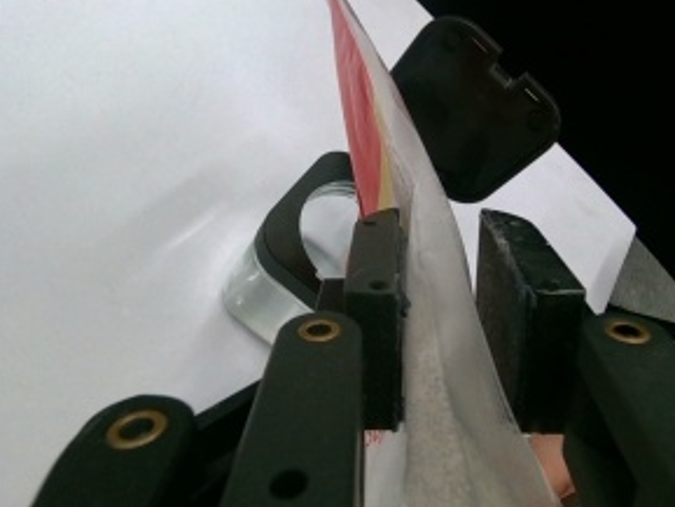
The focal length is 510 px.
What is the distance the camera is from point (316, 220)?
323 mm

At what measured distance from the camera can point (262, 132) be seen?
0.333 meters

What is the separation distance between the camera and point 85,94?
294 mm

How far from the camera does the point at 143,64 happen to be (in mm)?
316

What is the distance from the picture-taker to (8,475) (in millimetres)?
217

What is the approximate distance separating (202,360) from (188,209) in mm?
85

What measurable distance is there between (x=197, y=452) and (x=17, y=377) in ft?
0.679

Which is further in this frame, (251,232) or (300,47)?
(300,47)

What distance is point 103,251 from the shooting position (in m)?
0.266

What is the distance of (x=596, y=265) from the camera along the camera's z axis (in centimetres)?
41.8

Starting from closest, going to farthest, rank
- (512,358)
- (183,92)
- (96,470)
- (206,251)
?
(96,470), (512,358), (206,251), (183,92)

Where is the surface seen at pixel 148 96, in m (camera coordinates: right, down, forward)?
(-0.110, -0.092, 0.309)

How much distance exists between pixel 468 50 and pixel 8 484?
9.95 inches

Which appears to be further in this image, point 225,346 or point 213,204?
point 213,204

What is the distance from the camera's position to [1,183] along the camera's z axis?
25.9 centimetres

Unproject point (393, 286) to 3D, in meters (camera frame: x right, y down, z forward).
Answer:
(0.009, 0.005, 0.082)

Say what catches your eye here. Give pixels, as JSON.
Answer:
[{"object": "bag", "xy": [444, 351]}]

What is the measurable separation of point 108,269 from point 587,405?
0.243 metres
